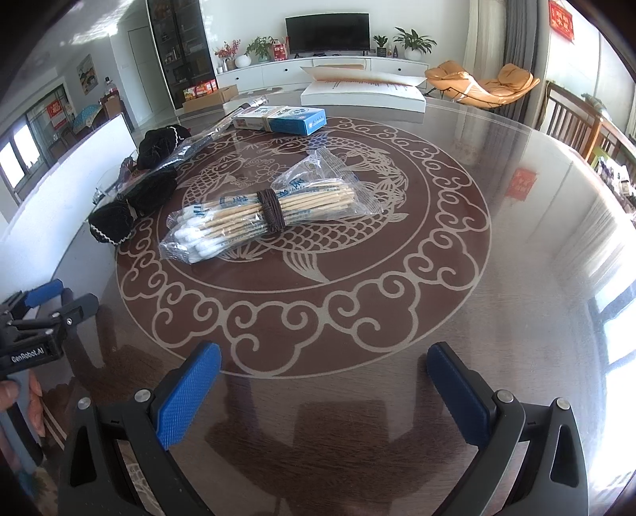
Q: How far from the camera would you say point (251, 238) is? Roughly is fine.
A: About 17 cm.
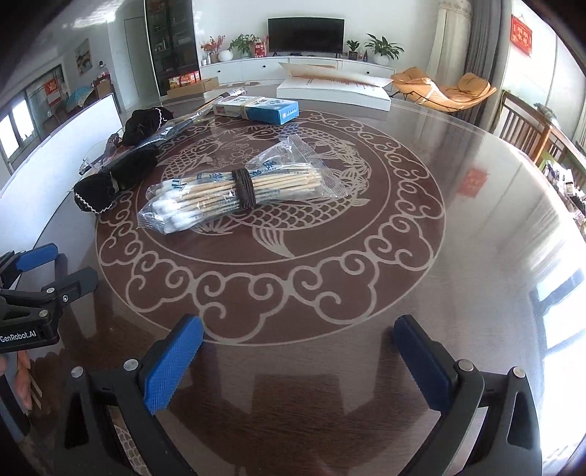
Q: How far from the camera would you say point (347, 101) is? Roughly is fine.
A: About 33 cm.
